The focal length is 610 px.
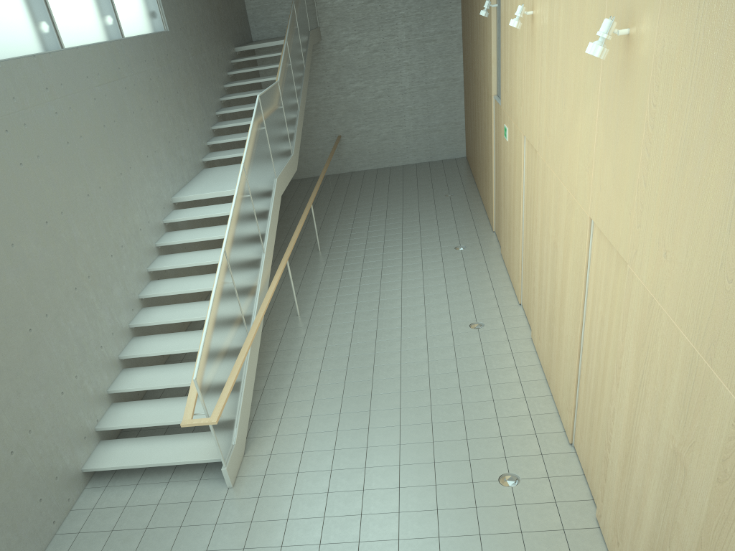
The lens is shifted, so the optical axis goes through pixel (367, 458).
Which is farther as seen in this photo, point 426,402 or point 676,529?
point 426,402

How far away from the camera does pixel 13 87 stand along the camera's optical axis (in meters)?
5.43

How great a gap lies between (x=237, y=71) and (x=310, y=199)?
3648 mm

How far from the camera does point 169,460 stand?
593 centimetres

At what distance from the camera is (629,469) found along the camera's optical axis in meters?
3.85

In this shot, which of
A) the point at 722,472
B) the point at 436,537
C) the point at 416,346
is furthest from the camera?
the point at 416,346

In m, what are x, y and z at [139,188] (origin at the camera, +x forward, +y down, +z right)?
(7.72, -3.42, -2.89)

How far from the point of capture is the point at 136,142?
7740 millimetres

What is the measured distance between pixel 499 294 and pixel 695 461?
599 centimetres

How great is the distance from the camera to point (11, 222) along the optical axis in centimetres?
528

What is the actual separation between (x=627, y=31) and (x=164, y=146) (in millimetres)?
7119

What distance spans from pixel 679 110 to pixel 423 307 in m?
5.70

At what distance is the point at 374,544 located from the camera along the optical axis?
193 inches

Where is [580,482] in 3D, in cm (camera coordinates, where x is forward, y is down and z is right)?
(516, 21, 180)

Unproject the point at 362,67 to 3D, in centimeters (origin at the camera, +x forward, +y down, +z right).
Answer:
(1405, -900, -11)

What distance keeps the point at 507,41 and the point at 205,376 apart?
574 centimetres

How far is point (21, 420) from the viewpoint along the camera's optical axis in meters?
5.20

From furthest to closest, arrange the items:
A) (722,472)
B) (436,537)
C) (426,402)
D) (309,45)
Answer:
1. (309,45)
2. (426,402)
3. (436,537)
4. (722,472)

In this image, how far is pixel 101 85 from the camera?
22.9 ft

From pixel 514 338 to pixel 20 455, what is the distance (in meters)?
5.37

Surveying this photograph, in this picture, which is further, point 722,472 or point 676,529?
point 676,529

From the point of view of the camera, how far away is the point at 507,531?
190 inches
